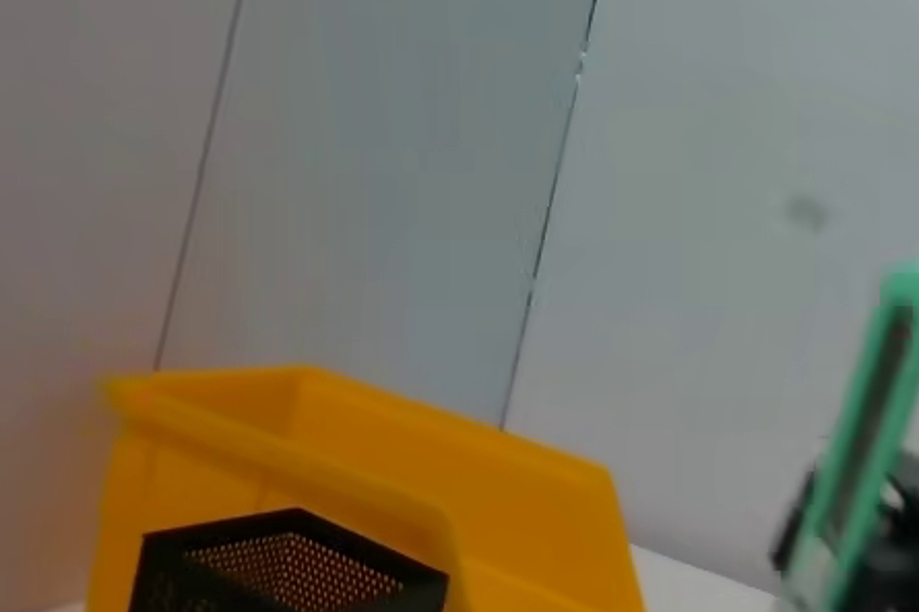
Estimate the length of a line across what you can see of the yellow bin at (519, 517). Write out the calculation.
Real size ≈ 22.5 cm
Edges: (104, 502), (616, 502)
Size in the image = 616 - 104 = 512 px
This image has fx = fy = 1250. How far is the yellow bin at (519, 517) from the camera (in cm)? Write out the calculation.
Distance = focal length · real size / size in the image = 1250 · 22.5 / 512 = 54.9 cm
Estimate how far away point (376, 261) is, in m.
0.791
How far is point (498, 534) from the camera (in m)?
0.597
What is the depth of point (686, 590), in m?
0.844
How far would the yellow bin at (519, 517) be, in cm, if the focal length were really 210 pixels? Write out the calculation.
Distance = focal length · real size / size in the image = 210 · 22.5 / 512 = 9.2 cm
